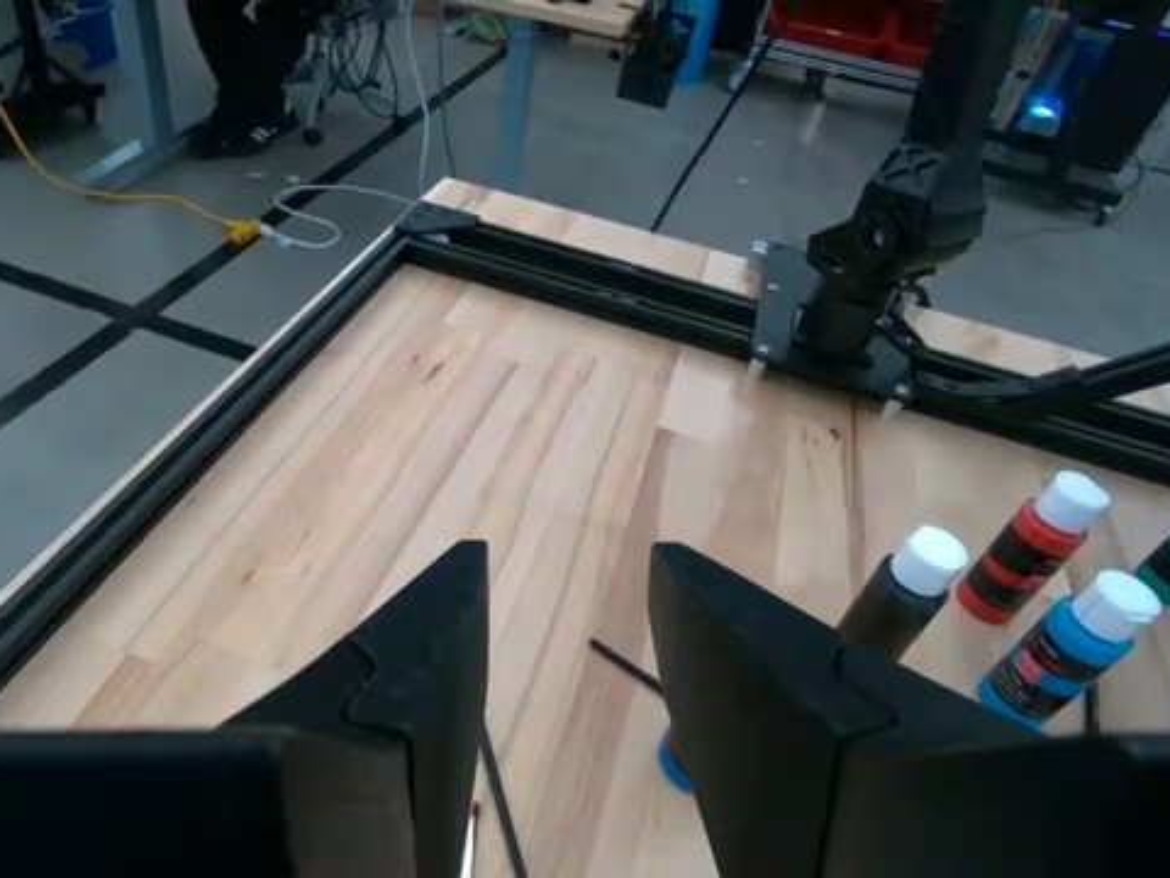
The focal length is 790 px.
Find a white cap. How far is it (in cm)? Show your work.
Position in the image: (929, 559)
Edge pixels: (906, 589), (951, 534)
Size in pixels = √((951 - 906)² + (589 - 534)²) = 71 px
True size ≈ 3.3 cm
Depth = focal length × true size / size in pixels = 790 × 3.3 / 71 = 36.7 cm
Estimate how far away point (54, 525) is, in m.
1.46
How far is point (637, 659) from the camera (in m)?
0.42
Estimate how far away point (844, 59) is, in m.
3.73
